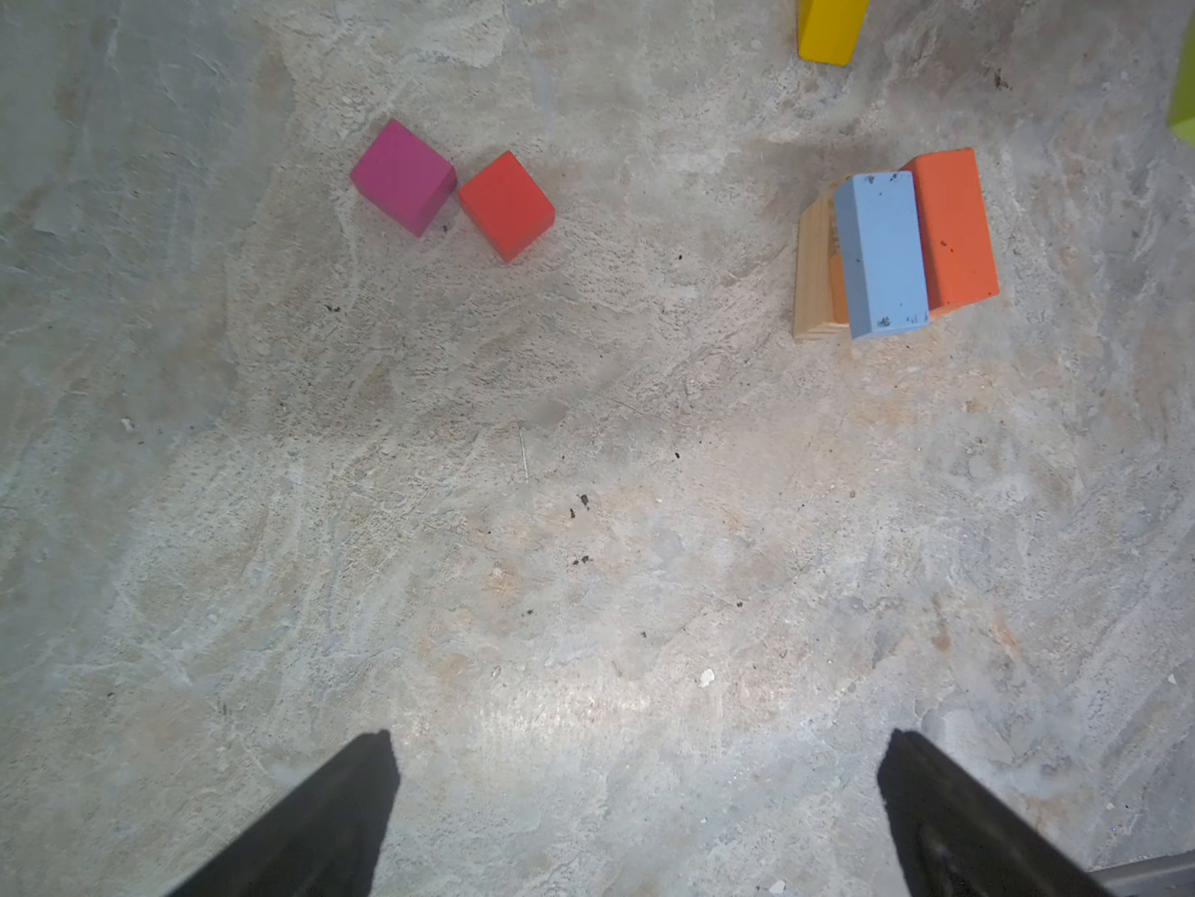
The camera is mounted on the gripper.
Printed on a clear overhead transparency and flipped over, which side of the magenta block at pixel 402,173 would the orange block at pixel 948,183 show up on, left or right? Left
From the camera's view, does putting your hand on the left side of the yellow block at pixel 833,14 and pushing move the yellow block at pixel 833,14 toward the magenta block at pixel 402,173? No
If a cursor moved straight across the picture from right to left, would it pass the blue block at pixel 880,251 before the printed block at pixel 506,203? Yes
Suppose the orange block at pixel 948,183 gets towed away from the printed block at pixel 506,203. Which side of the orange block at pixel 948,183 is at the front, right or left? Right
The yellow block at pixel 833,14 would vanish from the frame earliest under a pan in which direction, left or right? Left
